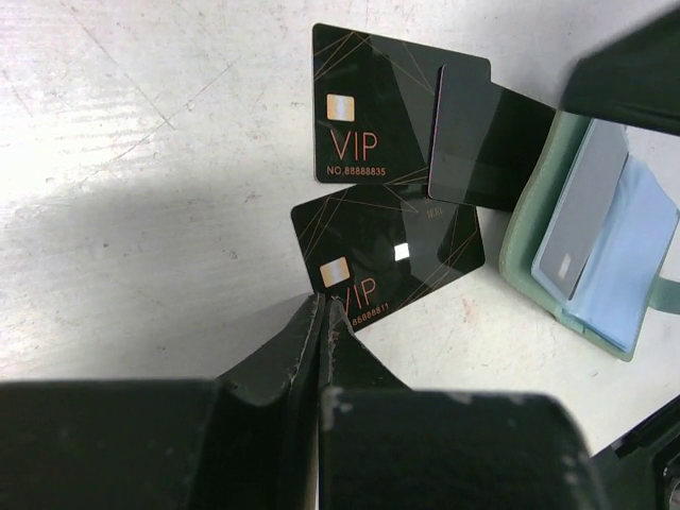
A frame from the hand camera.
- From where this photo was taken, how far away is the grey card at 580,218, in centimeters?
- 19.2 cm.
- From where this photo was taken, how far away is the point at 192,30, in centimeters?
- 12.2 cm.
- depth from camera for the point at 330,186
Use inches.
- 5.9 in.
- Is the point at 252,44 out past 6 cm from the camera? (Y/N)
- Y.
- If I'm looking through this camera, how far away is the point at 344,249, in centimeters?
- 15.5 cm.
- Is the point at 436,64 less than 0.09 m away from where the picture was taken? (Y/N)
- N.
